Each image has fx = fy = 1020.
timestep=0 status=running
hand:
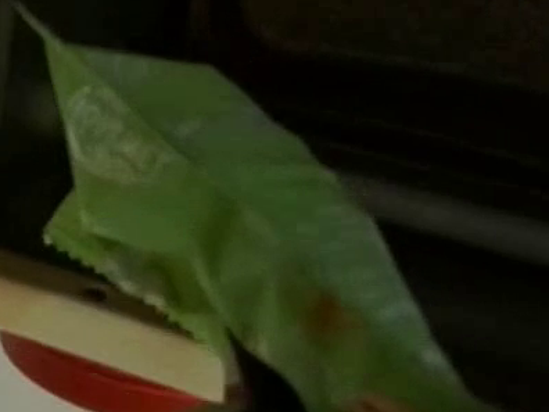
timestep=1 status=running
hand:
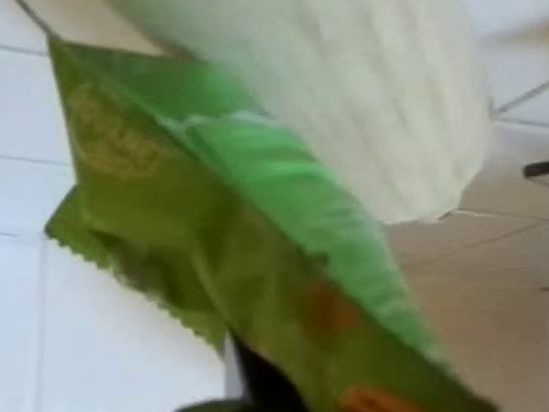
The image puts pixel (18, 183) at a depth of 18.0 in.
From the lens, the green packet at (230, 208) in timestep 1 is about 5.4 in away.
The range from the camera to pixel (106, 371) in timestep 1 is 22.0 in.
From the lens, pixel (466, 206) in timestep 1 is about 19.2 in away.
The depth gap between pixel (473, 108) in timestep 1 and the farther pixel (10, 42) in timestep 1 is 3.3 in.
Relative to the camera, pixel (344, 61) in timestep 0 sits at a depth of 17.4 in.
